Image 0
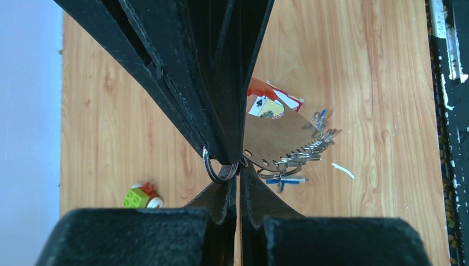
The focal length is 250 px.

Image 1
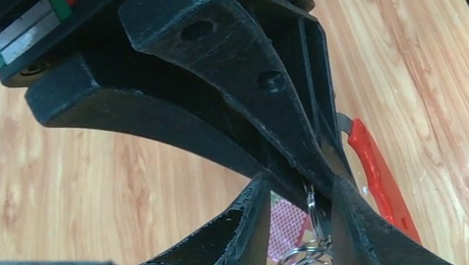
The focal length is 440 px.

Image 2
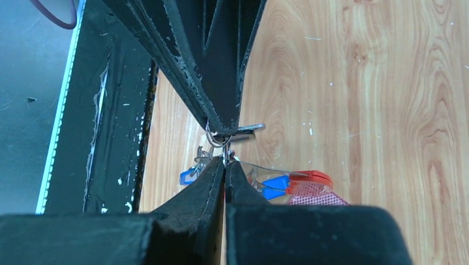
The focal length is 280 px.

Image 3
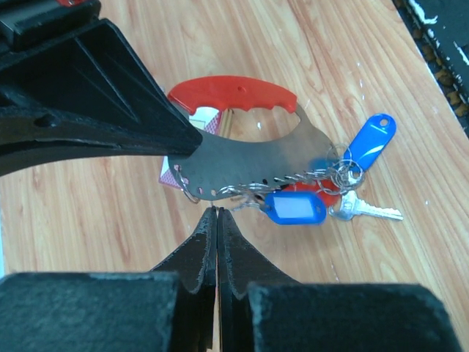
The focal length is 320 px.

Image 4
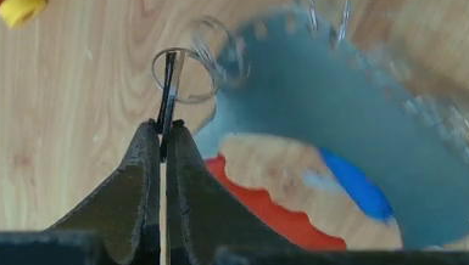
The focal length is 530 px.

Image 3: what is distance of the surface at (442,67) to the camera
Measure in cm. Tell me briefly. That's 23.1 centimetres.
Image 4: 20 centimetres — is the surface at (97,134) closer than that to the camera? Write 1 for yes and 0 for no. 0
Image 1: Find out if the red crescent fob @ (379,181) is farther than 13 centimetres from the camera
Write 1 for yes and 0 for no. 1
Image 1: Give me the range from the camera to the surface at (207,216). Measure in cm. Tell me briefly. Around 42.4 centimetres.
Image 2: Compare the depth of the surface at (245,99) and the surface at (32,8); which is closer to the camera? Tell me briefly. The surface at (245,99) is nearer the lens.
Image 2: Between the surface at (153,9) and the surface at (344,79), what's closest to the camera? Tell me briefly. The surface at (153,9), it seems.
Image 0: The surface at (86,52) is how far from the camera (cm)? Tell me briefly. It's roughly 56.3 centimetres from the lens.
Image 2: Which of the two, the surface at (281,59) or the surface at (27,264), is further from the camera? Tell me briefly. The surface at (281,59) lies farther out.
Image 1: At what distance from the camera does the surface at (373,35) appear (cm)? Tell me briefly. I'd estimate 39.8 centimetres.
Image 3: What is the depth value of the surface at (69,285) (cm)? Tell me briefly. The depth is 3.3 centimetres.
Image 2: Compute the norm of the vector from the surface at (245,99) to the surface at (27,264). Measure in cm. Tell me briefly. My estimate is 35.1 centimetres.
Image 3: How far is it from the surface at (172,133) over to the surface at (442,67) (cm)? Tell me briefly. Estimated: 20.0 centimetres.
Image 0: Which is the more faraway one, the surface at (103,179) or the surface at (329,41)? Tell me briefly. The surface at (103,179) is the more distant one.
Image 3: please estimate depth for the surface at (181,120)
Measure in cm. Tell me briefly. 17.2 centimetres or so.
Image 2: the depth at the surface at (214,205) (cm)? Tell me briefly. I'd estimate 8.8 centimetres.
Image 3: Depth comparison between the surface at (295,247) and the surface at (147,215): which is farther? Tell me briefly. It's the surface at (147,215).
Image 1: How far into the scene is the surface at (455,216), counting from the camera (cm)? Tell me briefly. Around 31.1 centimetres.
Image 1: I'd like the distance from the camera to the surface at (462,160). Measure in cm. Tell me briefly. The depth is 32.1 centimetres.
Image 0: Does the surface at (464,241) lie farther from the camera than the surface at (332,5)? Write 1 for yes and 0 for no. 0
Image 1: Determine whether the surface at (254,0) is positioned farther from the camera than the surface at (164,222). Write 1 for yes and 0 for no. 0
